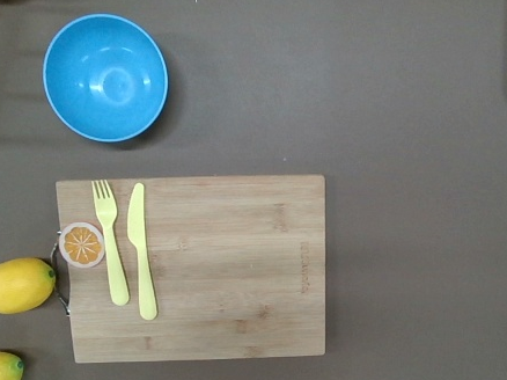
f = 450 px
1. Set the gripper width for the orange at pixel 80,241: how wide is it?
(A) 20.6 centimetres
(B) 5.5 centimetres
(C) 8.5 centimetres
(D) 13.2 centimetres
(B) 5.5 centimetres
2. Estimate the camera's range to the orange at pixel 80,241.
(A) 26.0 centimetres
(B) 55.3 centimetres
(C) 117.7 centimetres
(D) 250.5 centimetres
(B) 55.3 centimetres
